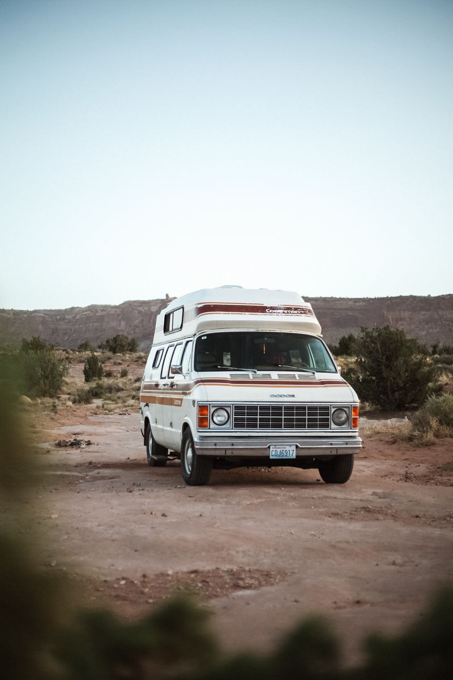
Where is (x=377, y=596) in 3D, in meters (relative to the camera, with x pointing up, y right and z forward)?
(-1.83, 1.08, 5.12)

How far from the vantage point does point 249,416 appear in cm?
1010

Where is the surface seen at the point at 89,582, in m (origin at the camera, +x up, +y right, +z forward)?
(-0.56, -0.32, 1.67)

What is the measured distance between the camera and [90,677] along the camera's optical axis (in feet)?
3.85

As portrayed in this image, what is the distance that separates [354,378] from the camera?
27.6 meters

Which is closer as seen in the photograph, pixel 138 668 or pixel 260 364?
pixel 138 668

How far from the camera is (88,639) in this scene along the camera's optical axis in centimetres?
125

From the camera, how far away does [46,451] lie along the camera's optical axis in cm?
134

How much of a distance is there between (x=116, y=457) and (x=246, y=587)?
1024 centimetres

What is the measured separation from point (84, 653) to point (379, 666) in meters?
0.50

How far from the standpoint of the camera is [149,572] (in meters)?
5.83

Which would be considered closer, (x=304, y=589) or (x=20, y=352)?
(x=20, y=352)

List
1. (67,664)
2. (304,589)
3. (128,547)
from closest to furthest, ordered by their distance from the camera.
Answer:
(67,664), (304,589), (128,547)

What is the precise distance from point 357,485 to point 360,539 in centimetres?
374

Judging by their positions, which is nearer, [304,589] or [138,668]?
[138,668]

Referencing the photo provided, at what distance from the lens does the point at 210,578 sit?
569 cm

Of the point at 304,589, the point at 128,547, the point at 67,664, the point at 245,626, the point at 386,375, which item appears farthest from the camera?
the point at 386,375

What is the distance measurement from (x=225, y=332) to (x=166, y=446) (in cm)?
252

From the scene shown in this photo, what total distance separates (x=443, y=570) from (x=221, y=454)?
14.6 ft

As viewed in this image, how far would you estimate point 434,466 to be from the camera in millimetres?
13359

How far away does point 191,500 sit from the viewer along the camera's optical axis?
9.23 m

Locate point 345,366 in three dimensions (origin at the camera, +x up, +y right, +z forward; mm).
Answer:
(-1513, 6705, 40312)

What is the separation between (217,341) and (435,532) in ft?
15.4
